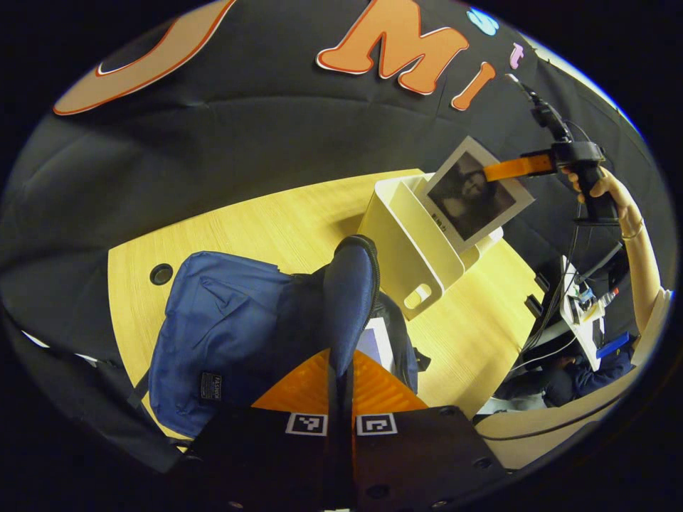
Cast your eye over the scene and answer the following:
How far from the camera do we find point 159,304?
332 millimetres

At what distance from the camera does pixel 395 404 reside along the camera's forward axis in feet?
0.250

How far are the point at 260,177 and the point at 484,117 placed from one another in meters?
0.945

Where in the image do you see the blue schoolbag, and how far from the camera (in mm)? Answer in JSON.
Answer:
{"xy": [213, 334], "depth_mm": 252}

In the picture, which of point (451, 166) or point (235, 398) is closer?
point (235, 398)

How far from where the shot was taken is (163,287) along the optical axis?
1.161 ft

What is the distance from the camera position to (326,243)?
535 millimetres

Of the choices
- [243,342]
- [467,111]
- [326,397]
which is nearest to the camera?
[326,397]

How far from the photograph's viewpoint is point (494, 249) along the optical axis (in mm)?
673

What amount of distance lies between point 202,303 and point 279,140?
373 mm

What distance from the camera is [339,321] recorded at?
13.1 centimetres

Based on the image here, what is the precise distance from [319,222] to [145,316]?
480 mm

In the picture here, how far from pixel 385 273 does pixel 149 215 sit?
54.3cm

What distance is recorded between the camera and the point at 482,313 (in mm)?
489

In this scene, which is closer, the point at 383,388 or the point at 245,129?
the point at 383,388

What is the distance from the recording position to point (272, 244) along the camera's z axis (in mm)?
498

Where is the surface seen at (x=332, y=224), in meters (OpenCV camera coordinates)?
(-0.022, -0.092, 0.577)

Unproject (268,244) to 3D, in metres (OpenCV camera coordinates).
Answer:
(-0.165, -0.029, 0.496)
